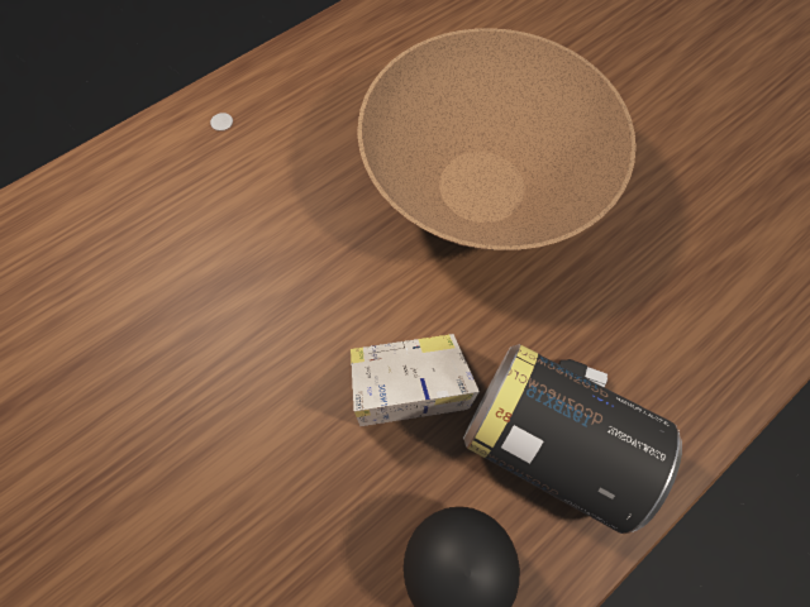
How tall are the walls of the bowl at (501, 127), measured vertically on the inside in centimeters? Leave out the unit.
7.0

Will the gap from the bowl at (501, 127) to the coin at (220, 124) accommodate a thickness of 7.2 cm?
Yes.

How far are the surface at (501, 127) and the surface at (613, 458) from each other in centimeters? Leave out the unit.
28.4

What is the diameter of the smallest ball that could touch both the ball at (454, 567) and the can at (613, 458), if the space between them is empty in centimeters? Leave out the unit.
2.9

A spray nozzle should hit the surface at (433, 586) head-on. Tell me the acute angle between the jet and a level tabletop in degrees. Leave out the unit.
55

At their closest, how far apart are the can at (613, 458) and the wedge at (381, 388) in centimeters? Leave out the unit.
0.5

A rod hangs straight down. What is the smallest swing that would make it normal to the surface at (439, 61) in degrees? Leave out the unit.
55

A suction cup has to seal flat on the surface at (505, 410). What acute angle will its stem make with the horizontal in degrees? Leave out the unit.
68

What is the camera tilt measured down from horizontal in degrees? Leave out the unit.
67

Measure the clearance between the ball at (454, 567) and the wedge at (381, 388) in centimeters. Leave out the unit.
6.2

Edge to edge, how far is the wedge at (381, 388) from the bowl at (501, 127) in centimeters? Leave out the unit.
7.0

